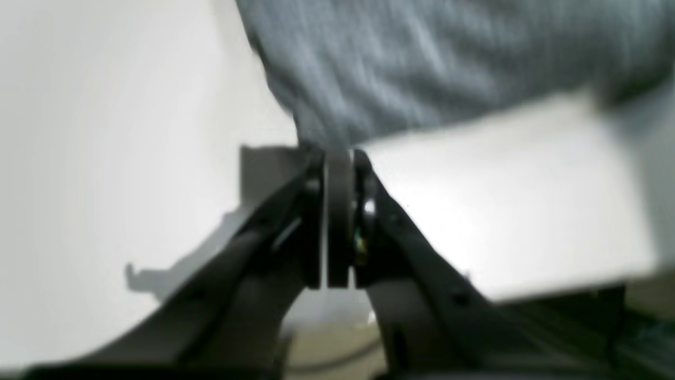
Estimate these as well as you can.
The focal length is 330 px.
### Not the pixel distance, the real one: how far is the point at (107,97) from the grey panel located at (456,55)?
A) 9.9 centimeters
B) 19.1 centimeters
B)

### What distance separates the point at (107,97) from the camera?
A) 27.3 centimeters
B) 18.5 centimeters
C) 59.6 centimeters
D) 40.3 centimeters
B)

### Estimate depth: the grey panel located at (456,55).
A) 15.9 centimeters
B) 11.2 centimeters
A)

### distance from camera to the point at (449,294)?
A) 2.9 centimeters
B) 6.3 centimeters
B)

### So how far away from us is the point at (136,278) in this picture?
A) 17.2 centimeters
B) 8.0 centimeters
A)

